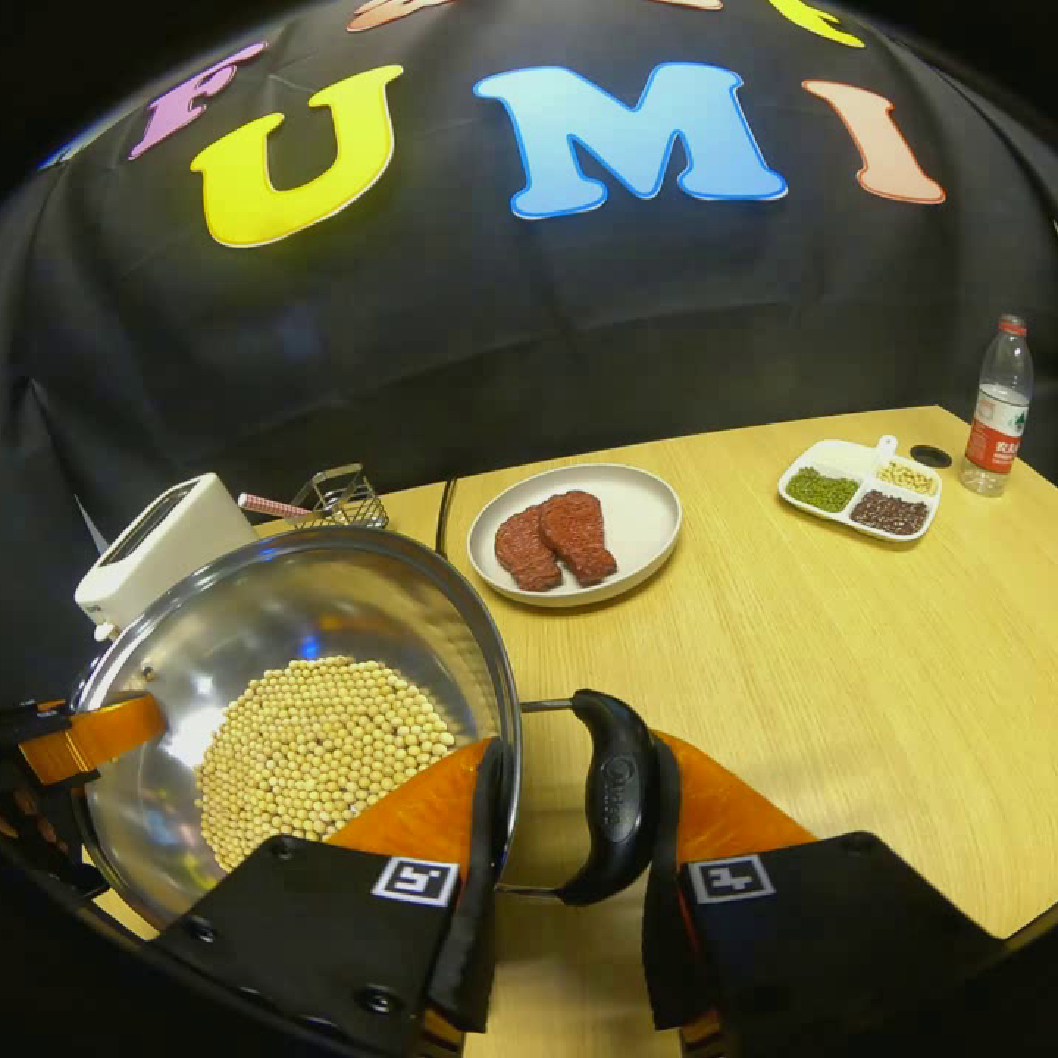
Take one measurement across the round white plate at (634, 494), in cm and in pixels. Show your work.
Real span ≈ 20.3 cm
Edge pixels: (468, 535), (678, 535)
Apparent span = 678 − 468 = 210 px
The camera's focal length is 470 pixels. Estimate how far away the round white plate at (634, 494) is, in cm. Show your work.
Distance from the camera = focal length × real span ÷ apparent span = 470 × 20.3 ÷ 210 = 45.4 cm
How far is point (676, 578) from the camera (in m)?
0.39
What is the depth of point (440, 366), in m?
0.56
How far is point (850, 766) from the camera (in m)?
0.22
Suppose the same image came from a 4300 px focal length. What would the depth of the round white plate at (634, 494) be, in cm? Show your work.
Distance from the camera = focal length × real span ÷ apparent span = 4300 × 20.3 ÷ 210 = 415.7 cm
